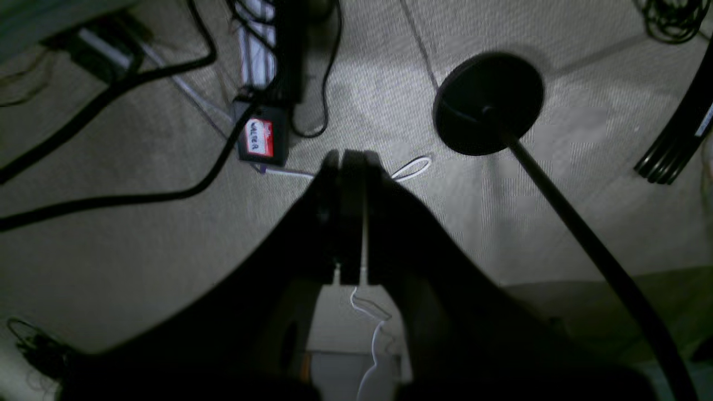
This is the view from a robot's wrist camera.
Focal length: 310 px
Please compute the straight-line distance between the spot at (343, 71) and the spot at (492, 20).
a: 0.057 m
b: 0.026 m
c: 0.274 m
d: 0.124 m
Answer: c
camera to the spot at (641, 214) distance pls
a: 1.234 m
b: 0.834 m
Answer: b
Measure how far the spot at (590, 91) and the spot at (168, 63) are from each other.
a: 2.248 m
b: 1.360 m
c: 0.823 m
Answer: c
